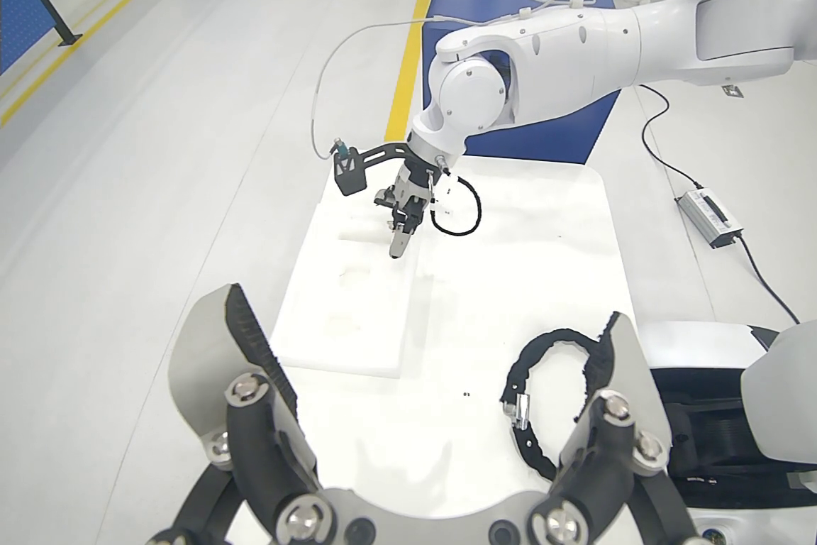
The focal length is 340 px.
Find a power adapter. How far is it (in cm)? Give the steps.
Pixel: (701, 206)
Opposite edges: (690, 191), (731, 242)
Size in pixels = √((731 - 690)² + (242 - 191)²) = 65 px
Actual size ≈ 28.7 cm
Depth = focal length × actual size / size in pixels = 340 × 28.7 / 65 = 150.1 cm
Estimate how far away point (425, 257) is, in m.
0.63
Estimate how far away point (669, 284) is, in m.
1.34
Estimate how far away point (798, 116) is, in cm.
193.5
